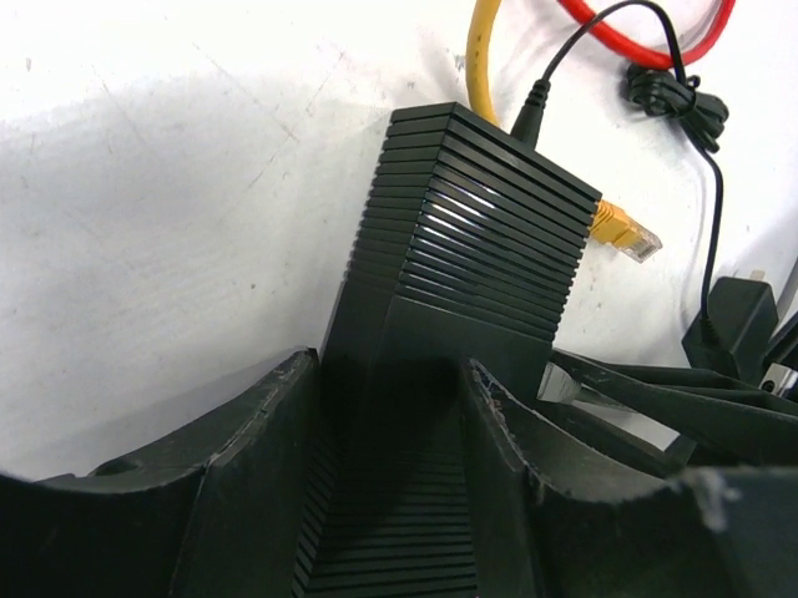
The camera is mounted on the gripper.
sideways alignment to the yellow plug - right by 8.6 centimetres
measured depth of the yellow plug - 20.8 centimetres
